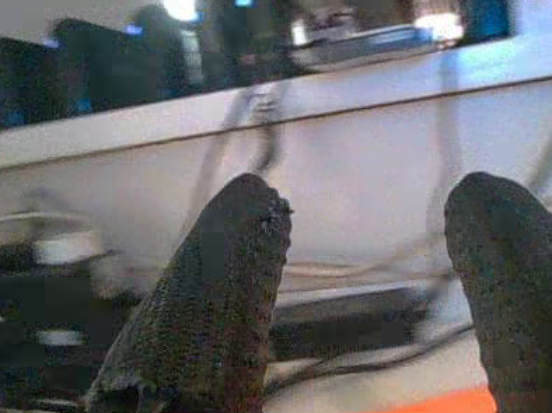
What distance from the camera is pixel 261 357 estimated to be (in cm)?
8.2

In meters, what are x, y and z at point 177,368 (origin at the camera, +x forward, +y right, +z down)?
(0.063, -0.010, 0.017)

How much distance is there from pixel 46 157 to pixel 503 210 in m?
0.571

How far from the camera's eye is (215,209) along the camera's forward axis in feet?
0.289

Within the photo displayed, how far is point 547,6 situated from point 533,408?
504 mm

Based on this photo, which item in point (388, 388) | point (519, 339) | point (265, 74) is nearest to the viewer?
point (519, 339)

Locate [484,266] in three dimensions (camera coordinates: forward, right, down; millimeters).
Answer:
(84, 31, 9)

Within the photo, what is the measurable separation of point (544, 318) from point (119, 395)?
49 mm

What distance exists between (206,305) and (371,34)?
39.7cm

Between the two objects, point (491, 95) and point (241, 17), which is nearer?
point (491, 95)

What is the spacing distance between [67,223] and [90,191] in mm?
38

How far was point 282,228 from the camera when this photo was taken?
0.337 feet

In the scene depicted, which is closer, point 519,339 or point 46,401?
point 519,339

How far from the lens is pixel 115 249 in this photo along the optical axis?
0.595 metres

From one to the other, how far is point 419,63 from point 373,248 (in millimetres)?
170

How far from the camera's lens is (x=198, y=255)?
0.251 ft

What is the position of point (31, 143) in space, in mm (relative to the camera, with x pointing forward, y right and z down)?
(585, -245, -64)

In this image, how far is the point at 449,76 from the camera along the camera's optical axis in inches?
18.12

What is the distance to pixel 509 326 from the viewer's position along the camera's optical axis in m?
0.074

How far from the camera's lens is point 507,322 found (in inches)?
2.93

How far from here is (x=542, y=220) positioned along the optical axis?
3.09 inches

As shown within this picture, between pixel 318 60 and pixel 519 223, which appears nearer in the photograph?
pixel 519 223

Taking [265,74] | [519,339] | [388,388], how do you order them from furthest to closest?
[265,74] > [388,388] > [519,339]
